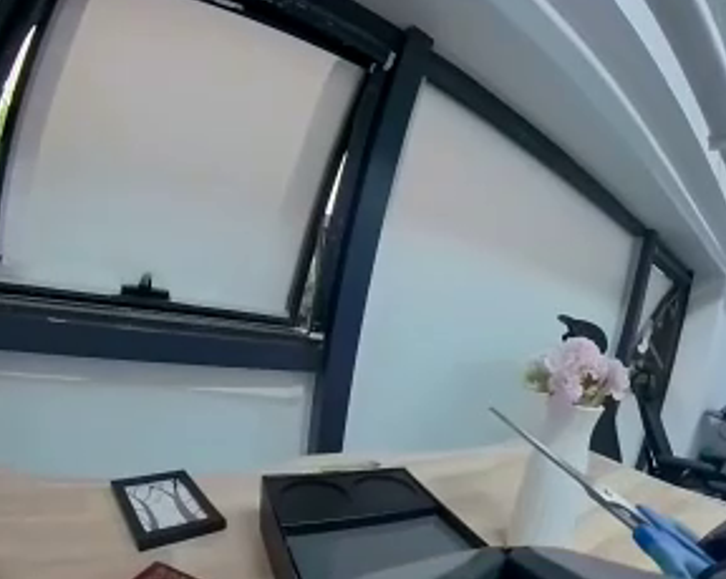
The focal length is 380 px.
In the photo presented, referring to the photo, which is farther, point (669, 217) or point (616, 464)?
point (669, 217)

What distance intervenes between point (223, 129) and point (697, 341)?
2.919m

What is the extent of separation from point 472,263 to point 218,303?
783 mm

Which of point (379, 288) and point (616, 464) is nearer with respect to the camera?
point (616, 464)

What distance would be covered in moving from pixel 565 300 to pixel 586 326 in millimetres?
380

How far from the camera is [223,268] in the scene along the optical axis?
1.051 m

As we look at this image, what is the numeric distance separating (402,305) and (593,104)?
0.858m

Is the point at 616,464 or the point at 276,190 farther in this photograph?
the point at 276,190

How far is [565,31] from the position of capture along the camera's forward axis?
3.000 feet

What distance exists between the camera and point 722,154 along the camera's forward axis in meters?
1.122

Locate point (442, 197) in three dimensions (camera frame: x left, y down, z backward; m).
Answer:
(-0.236, -0.292, -1.188)

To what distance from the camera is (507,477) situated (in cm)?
67.2

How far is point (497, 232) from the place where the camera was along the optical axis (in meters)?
1.302

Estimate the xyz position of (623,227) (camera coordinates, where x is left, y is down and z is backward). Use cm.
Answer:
(-130.8, -37.9, -167.9)

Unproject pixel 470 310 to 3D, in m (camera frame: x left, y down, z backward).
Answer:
(-0.359, 0.068, -1.269)

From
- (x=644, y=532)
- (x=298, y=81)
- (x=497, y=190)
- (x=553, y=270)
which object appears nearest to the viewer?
(x=644, y=532)

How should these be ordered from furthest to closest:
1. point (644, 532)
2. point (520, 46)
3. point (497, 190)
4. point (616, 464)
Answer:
point (497, 190), point (520, 46), point (616, 464), point (644, 532)

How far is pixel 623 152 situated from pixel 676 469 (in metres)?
1.304

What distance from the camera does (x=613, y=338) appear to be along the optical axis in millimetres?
1756

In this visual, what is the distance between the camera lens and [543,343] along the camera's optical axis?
4.798 ft

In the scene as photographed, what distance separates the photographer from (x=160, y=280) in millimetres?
988

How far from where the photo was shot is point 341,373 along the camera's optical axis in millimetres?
969

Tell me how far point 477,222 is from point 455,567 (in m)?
1.266
